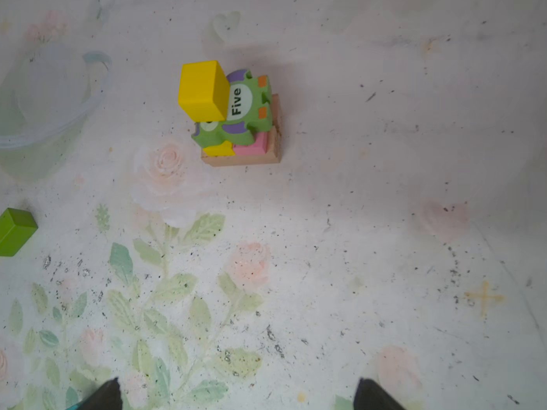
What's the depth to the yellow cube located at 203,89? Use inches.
It's 7.7 in away.
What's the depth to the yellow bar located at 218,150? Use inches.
It's 9.7 in away.
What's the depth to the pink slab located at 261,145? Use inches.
It's 9.1 in away.
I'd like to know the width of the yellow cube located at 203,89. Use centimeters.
About 4.1 cm.
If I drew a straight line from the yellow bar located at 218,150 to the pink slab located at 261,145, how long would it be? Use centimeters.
Just about 4.1 cm.
